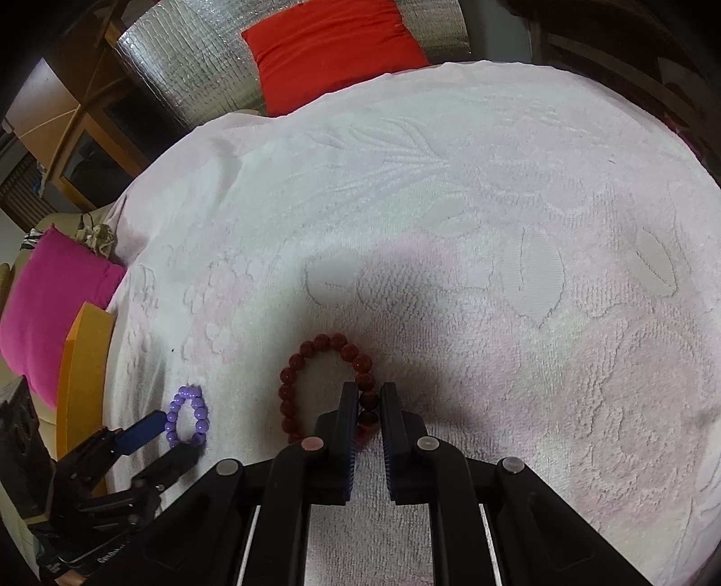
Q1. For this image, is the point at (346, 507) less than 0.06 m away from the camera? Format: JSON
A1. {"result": false}

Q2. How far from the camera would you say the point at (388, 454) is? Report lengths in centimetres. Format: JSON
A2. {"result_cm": 7.3}

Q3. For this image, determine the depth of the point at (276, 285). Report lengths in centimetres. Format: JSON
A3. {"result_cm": 18.2}

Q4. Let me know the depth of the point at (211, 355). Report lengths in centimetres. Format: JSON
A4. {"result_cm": 18.6}

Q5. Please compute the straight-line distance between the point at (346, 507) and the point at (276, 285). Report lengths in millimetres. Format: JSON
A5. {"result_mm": 144}

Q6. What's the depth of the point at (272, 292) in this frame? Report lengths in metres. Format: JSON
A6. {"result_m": 0.181}

